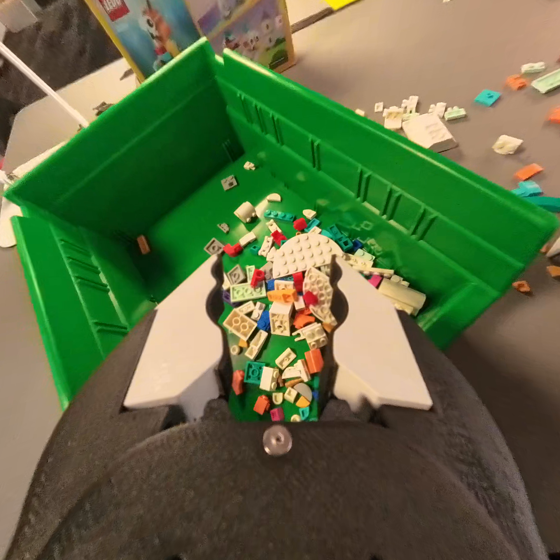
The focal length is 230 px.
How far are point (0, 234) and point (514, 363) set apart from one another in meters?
0.599

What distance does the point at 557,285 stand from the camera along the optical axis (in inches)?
6.69

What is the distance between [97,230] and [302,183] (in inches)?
8.52

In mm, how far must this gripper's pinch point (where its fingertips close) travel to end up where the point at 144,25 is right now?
295

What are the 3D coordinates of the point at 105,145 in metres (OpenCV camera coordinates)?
(-0.152, -0.118, 0.205)

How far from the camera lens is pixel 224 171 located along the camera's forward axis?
0.927 ft

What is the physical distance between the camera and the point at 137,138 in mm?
216

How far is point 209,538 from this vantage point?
0.125 ft

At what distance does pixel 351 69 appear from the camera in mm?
297

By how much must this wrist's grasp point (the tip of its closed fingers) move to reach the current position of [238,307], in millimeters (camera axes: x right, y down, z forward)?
(-38, 40, 61)

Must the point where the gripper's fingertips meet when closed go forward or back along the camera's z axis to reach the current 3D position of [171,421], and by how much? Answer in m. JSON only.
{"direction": "back", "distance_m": 0.094}

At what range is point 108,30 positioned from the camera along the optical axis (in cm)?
23.4

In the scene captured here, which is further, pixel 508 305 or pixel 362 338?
pixel 508 305

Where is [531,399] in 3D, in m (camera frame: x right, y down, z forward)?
(0.163, 0.077, 0.152)

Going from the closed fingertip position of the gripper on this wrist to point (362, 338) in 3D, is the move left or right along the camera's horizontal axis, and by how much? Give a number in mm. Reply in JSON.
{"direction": "right", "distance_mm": 28}

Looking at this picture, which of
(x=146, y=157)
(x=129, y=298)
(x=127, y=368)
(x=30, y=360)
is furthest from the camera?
(x=30, y=360)

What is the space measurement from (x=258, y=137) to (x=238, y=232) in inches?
3.70

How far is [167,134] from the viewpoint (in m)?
0.228

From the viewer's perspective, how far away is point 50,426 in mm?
219

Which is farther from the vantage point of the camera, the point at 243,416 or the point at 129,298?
the point at 129,298

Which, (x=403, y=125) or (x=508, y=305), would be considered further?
(x=403, y=125)

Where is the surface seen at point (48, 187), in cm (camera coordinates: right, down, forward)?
(-19.6, -7.8, 20.0)

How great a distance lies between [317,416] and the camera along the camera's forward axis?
0.173 meters

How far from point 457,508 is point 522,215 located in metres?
0.110

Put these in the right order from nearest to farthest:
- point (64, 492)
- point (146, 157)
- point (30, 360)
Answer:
point (64, 492) < point (146, 157) < point (30, 360)

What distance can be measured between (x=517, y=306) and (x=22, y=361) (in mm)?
463

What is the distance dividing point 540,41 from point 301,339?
0.396 m
